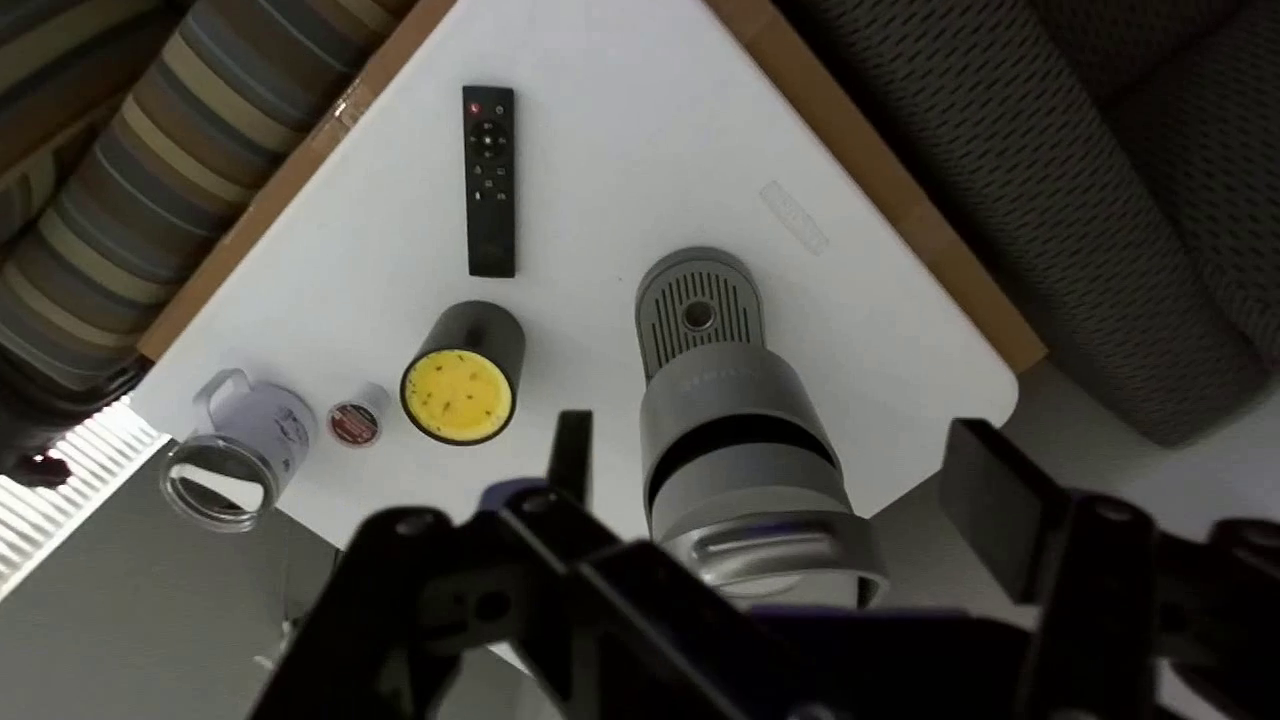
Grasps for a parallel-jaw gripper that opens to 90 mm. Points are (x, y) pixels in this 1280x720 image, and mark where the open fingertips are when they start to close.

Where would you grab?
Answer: [[330, 390], [398, 425]]

